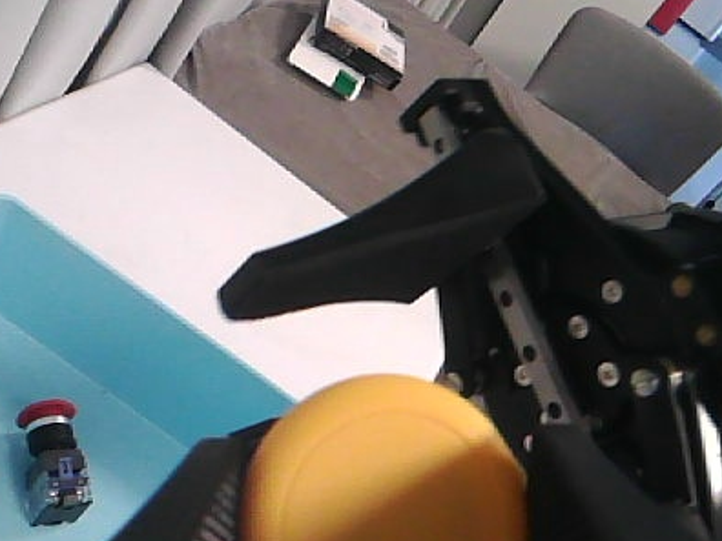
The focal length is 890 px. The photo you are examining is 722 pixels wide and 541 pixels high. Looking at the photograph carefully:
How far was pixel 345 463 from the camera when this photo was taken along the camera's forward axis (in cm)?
11.0

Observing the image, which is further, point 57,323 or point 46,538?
point 57,323

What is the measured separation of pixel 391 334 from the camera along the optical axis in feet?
3.176

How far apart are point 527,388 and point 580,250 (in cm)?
4.2

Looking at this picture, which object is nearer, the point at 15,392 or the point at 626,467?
the point at 626,467

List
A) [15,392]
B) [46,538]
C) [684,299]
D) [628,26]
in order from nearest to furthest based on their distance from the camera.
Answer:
[684,299] → [46,538] → [15,392] → [628,26]

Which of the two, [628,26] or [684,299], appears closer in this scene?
[684,299]

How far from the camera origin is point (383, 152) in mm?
1258

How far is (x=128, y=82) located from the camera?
102.4cm

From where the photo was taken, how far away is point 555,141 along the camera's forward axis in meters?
1.648

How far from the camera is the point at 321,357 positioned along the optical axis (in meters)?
0.884

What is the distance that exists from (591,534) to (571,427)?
26 millimetres

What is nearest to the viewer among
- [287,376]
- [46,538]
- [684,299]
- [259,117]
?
[684,299]

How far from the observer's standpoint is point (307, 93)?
4.126ft

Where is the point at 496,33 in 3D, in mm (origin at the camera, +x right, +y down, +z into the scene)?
(403, -703, 2632)

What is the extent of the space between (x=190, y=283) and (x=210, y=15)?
43.6 cm

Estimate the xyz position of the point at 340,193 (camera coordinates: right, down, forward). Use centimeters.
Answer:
(-2.6, -9.6, 112.5)

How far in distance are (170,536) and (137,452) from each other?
0.631 meters

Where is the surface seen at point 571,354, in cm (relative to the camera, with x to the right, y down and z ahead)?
(5.3, 2.1, 22.1)

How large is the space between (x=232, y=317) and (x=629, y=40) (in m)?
1.991

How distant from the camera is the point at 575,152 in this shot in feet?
5.445

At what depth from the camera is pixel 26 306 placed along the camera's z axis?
2.304 feet

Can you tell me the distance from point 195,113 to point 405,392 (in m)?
0.978
